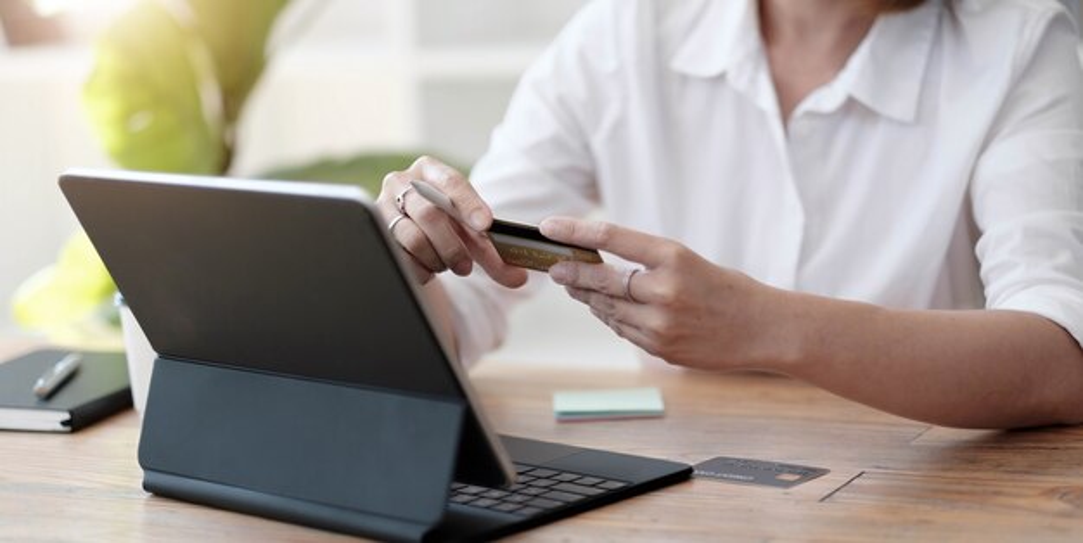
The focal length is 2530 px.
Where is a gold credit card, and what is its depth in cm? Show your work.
Location: (535, 248)
Edge pixels: (490, 237), (601, 261)
Size in the image = √((601 − 490)² + (261 − 237)²) = 114 px
True size ≈ 7.2 cm
Distance from the camera = focal length × true size ÷ size in the image = 2530 × 7.2 ÷ 114 = 159.8 cm
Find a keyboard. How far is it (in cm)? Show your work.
Location: (533, 491)
Edge pixels: (450, 498), (627, 483)
Size in the image = √((627 − 450)² + (498 − 483)²) = 178 px
True size ≈ 11.1 cm
Distance from the camera = focal length × true size ÷ size in the image = 2530 × 11.1 ÷ 178 = 157.8 cm
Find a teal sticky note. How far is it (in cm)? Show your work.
Location: (608, 403)
Edge pixels: (554, 405), (663, 403)
Size in the image = √((663 − 554)² + (405 − 403)²) = 109 px
True size ≈ 7.9 cm
Distance from the camera = focal length × true size ÷ size in the image = 2530 × 7.9 ÷ 109 = 183.4 cm
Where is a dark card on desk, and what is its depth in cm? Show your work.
Location: (756, 472)
Edge pixels: (696, 467), (826, 472)
Size in the image = √((826 − 696)² + (472 − 467)²) = 130 px
True size ≈ 8.4 cm
Distance from the camera = focal length × true size ÷ size in the image = 2530 × 8.4 ÷ 130 = 163.5 cm
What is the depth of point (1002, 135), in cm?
194.2
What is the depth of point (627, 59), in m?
2.093
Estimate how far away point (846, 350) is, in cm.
168.4
